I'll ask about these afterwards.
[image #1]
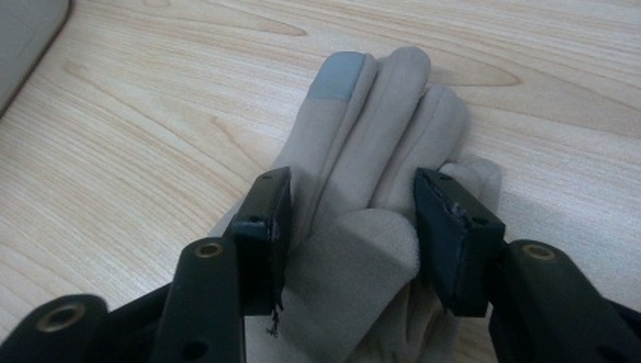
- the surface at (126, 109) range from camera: 176 millimetres
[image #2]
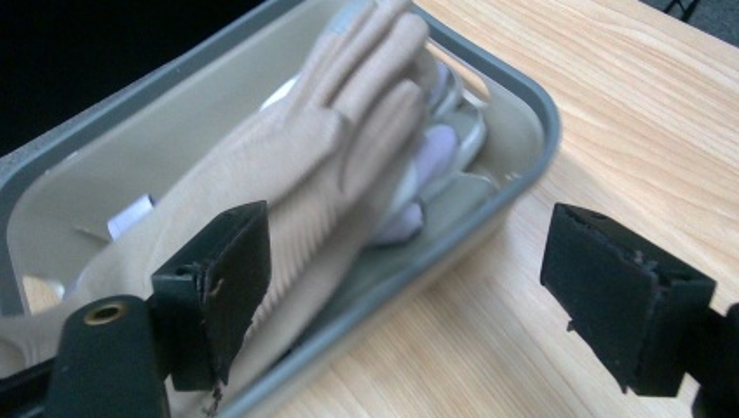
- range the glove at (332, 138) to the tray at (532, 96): 99 millimetres
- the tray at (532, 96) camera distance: 178 millimetres
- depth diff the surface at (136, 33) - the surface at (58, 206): 922 millimetres
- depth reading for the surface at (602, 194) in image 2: 240 millimetres
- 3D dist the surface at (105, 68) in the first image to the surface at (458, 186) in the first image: 201 millimetres
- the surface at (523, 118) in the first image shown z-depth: 125 millimetres
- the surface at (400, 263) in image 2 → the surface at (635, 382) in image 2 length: 138 millimetres
